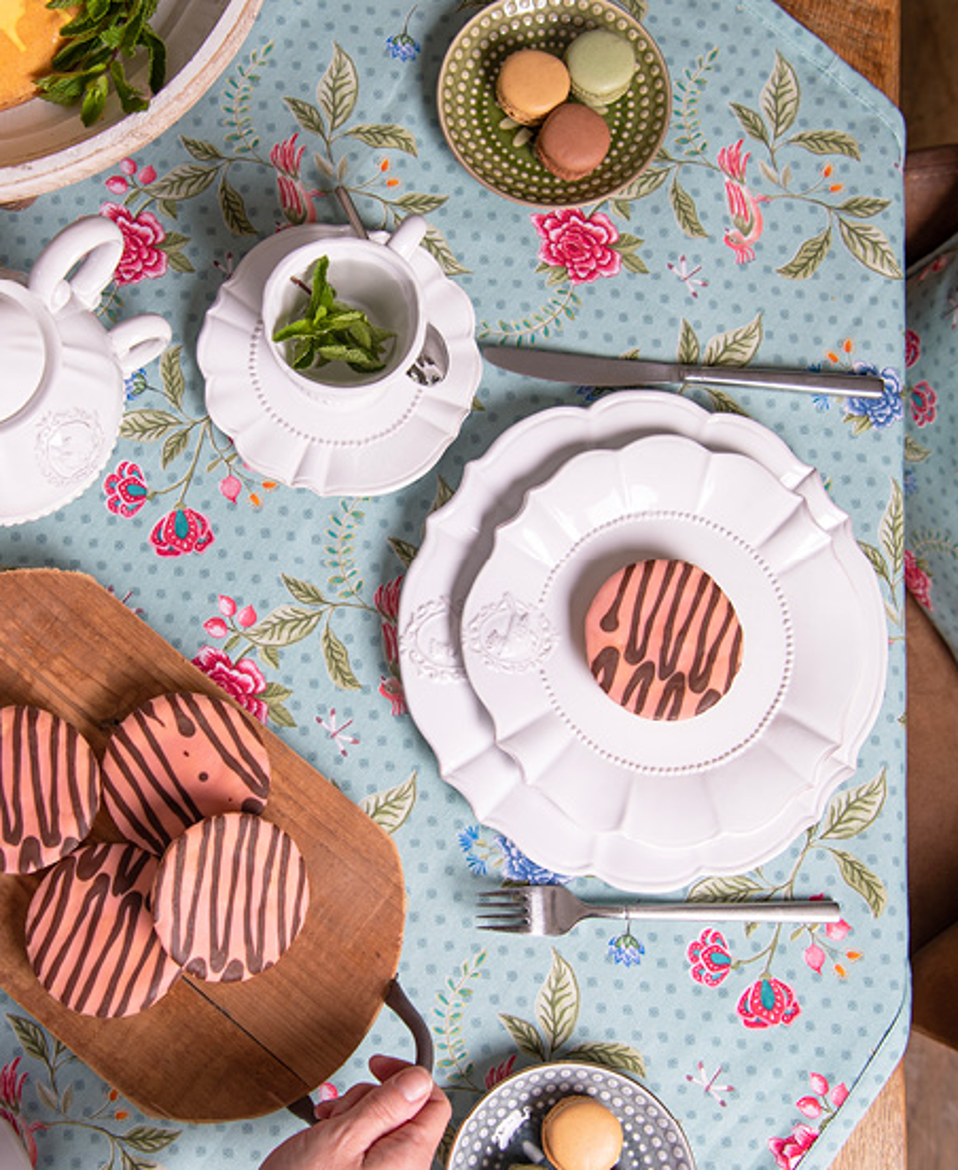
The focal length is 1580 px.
* **the macaron at (600,66) physical width (m):** 0.046
* **the pink glazed cookie at (98,933) real width (m):** 0.094
* **the white teacup breadth (m):** 0.089
* **the silver fork long side (m):** 0.207
